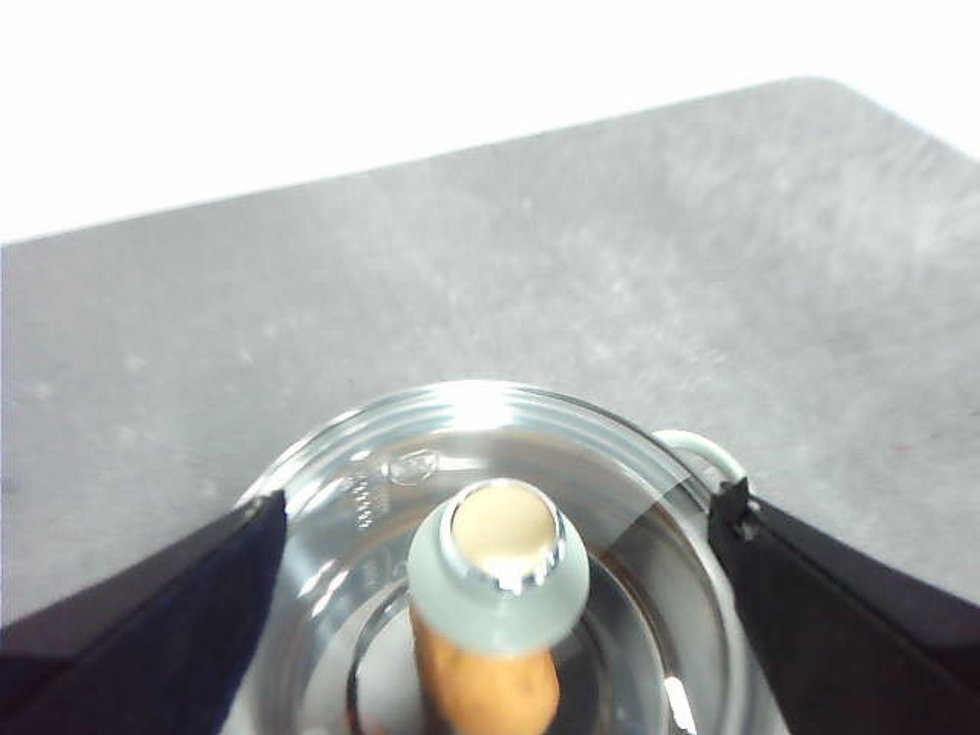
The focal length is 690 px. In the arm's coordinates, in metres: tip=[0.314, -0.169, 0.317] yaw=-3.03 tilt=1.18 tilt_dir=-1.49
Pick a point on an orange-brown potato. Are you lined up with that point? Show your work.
Orange-brown potato: at (483, 691)
Where the gripper would land if it went straight down: below the image
Offset right in the image ≈ 0.004 m
Offset up in the image ≈ 0.044 m
Image right, in the arm's axes = (cos(yaw), sin(yaw)) = (cos(-3.03), sin(-3.03)) = (-0.994, -0.111)
Image up, in the arm's axes = (-sin(yaw), cos(yaw)) = (0.111, -0.994)
Move = offset right · image right + offset up · image up = 0.004 · (-0.994, -0.111) + 0.044 · (0.111, -0.994) = (0.001, -0.044) m
Goal = tip + move = (0.314, -0.169) + (0.001, -0.044) = (0.315, -0.213) m
Length of the move = √(0.001² + (-0.044)²) = 0.044 m
Lined up (within 0.02 m)? 0.044 ≥ 0.02, so no
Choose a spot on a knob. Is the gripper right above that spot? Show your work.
Knob: at (498, 568)
Where the gripper would land if it went straight down: below the image
Offset right in the image ≈ 0.005 m
Offset up in the image ≈ 0.048 m
Image right, in the arm's axes = (cos(yaw), sin(yaw)) = (cos(-3.03), sin(-3.03)) = (-0.994, -0.111)
Image up, in the arm's axes = (-sin(yaw), cos(yaw)) = (0.111, -0.994)
Move = offset right · image right + offset up · image up = 0.005 · (-0.994, -0.111) + 0.048 · (0.111, -0.994) = (0.000, -0.048) m
Goal = tip + move = (0.314, -0.169) + (0.000, -0.048) = (0.314, -0.217) m
Length of the move = √(0.000² + (-0.048)²) = 0.048 m
Lined up (within 0.02 m)? 0.048 ≥ 0.02, so no
